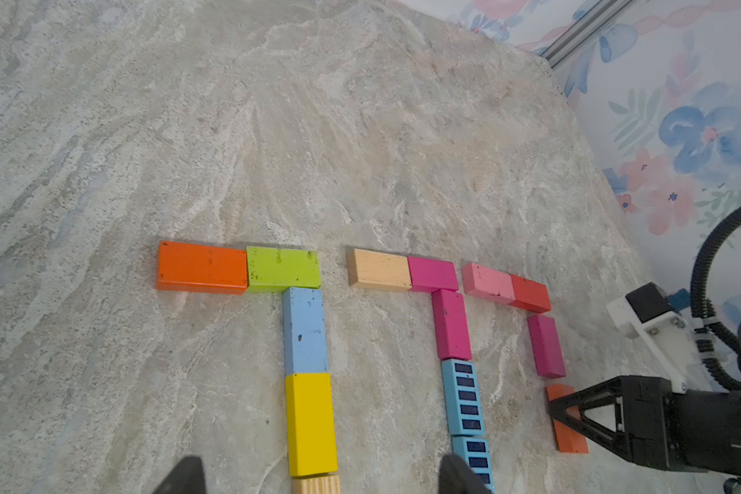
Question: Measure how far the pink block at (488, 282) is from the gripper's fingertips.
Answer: approx. 37.1 centimeters

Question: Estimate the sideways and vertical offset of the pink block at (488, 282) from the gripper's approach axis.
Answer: right by 17.4 centimeters; down by 13.7 centimeters

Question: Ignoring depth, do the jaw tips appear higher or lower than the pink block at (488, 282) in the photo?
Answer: lower

